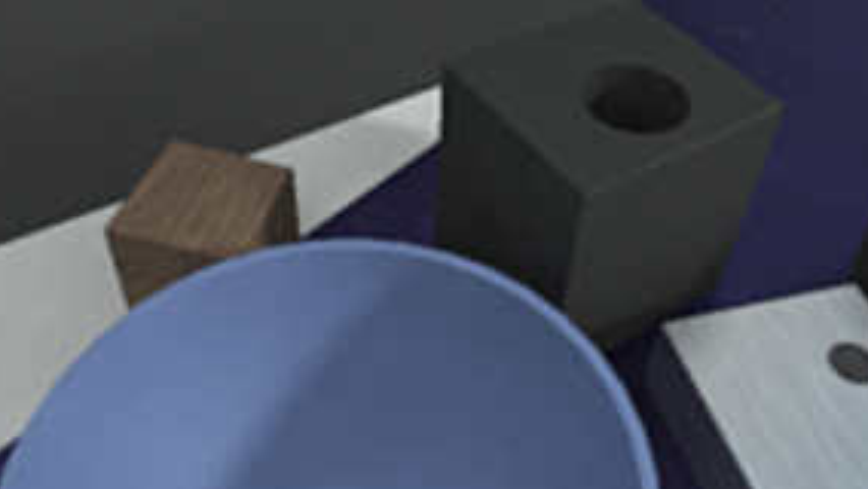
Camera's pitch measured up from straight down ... 43°
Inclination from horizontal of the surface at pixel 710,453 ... 89°
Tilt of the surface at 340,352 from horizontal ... 57°
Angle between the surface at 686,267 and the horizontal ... 90°
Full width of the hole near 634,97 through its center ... 29 mm
